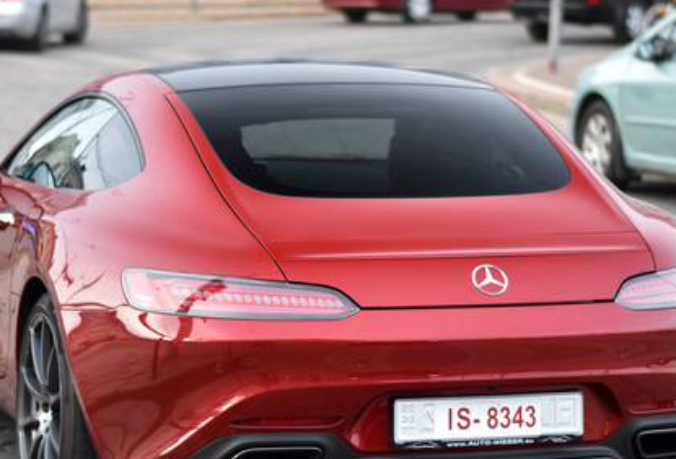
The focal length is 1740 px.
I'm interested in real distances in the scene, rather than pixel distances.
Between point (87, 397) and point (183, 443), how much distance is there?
1.20 feet

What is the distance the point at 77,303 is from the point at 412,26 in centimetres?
2770

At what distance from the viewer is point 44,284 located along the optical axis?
4965 millimetres

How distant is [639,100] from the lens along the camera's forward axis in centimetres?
1257

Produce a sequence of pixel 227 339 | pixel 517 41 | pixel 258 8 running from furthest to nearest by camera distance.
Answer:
pixel 258 8 → pixel 517 41 → pixel 227 339

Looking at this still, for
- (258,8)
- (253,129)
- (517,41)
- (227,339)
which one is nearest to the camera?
(227,339)

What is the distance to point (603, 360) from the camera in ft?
14.7

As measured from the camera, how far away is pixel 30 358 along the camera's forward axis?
5.17 metres

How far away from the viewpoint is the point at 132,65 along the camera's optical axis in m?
22.8

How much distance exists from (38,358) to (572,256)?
1606 millimetres

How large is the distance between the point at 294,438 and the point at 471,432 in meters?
0.46

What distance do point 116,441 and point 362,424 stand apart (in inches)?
26.1

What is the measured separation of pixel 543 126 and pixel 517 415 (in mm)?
1269

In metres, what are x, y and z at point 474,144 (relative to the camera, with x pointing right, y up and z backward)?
(0.41, 0.26, -5.22)

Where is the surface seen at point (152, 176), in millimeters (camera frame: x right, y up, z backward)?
(-522, 149, -4886)

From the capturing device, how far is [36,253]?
5041 mm

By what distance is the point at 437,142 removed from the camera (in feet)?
17.1

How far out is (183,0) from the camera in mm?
37065

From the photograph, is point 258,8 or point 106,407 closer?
point 106,407

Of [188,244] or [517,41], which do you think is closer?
[188,244]

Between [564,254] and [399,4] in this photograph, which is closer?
[564,254]

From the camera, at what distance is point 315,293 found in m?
4.35

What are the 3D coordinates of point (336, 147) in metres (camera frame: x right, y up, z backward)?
(0.00, 0.24, -5.14)
